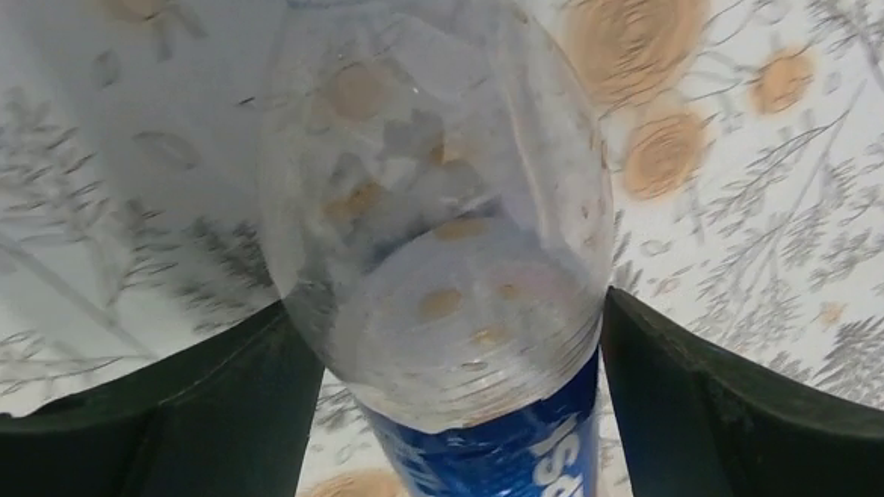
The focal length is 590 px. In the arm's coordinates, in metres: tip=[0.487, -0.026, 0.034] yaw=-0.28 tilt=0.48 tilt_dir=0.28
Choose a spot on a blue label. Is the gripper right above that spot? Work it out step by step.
Blue label: pixel (505, 488)
Going straight down, the gripper lands at: (463, 300)
Error right in the image ≈ -0.009 m, ignoring height (the point only appears right of the landing spot because of the viewpoint)
Error up in the image ≈ -0.011 m
Image right, in the arm's axes = (cos(yaw), sin(yaw)) = (cos(-0.28), sin(-0.28)) = (0.961, -0.276)
Image up, in the arm's axes = (-sin(yaw), cos(yaw)) = (0.276, 0.961)
Move = error right · image right + error up · image up = -0.009 · (0.961, -0.276) + (-0.011) · (0.276, 0.961) = (-0.012, -0.008) m
New position = tip + move = (0.487, -0.026) + (-0.012, -0.008) = (0.475, -0.034) m
Distance to move = √((-0.012)² + (-0.008)²) = 0.014 m
Lined up (within 0.02 m)? 0.014 < 0.02, so yes
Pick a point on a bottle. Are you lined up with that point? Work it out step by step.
Bottle: pixel (435, 186)
Going straight down, the gripper lands at: (463, 300)
Error right in the image ≈ -0.015 m
Error up in the image ≈ 0.054 m
Image right, in the arm's axes = (cos(yaw), sin(yaw)) = (cos(-0.28), sin(-0.28)) = (0.961, -0.276)
Image up, in the arm's axes = (-sin(yaw), cos(yaw)) = (0.276, 0.961)
Move = error right · image right + error up · image up = -0.015 · (0.961, -0.276) + 0.054 · (0.276, 0.961) = (0.000, 0.056) m
New position = tip + move = (0.487, -0.026) + (0.000, 0.056) = (0.487, 0.030) m
Distance to move = √(0.000² + 0.056²) = 0.056 m
Lined up (within 0.02 m)? 0.056 ≥ 0.02, so no
